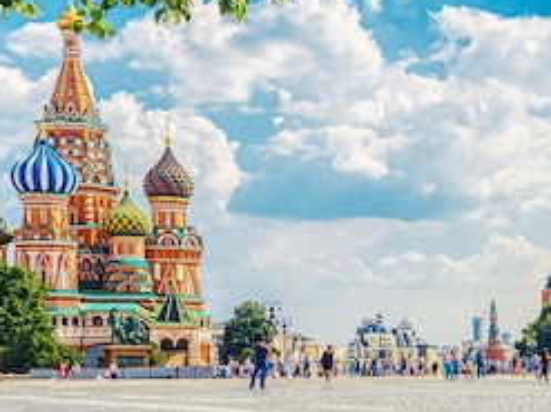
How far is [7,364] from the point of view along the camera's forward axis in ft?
243

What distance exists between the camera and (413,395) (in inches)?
1373

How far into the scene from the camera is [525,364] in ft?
243

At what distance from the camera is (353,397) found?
3337 centimetres

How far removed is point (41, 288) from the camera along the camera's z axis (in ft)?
261

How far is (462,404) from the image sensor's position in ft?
94.3

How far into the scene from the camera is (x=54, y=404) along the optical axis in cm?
3010

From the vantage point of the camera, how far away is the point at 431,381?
53.4 meters

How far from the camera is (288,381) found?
5179cm
